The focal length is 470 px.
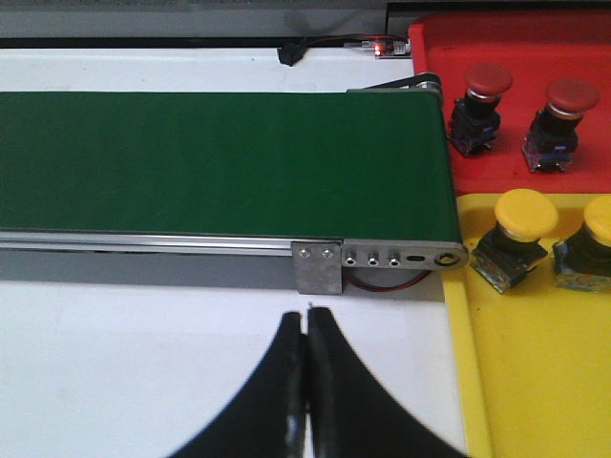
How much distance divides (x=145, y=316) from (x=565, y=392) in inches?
11.68

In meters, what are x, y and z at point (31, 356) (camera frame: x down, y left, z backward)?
(0.101, 0.198, -0.347)

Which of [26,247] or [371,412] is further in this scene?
[26,247]

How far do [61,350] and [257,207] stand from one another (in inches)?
7.10

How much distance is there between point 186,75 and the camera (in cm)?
53.9

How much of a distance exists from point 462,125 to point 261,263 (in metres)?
0.217

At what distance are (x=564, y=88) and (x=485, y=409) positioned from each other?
25.2 cm

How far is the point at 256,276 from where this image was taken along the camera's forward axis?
37.5 centimetres

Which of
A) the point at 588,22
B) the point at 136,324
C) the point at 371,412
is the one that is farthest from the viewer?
the point at 588,22

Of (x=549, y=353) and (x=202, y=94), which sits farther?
(x=202, y=94)

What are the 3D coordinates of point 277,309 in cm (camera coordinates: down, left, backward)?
(6.9, 1.9, -35.6)

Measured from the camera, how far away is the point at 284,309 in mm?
355

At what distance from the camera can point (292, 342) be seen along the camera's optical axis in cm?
9.4

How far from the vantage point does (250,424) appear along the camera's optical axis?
0.068m

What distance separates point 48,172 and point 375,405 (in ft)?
1.177

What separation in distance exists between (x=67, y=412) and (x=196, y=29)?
1.417 feet

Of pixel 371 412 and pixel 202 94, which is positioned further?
pixel 202 94

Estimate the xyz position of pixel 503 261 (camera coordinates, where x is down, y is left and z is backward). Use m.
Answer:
(0.030, -0.140, -0.328)

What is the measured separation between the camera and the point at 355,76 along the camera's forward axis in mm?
520

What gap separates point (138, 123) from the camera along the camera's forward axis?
1.272 feet

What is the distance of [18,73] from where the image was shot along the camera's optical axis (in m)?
0.561

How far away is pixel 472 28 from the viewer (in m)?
0.521

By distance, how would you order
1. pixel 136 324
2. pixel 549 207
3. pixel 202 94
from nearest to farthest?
1. pixel 549 207
2. pixel 136 324
3. pixel 202 94
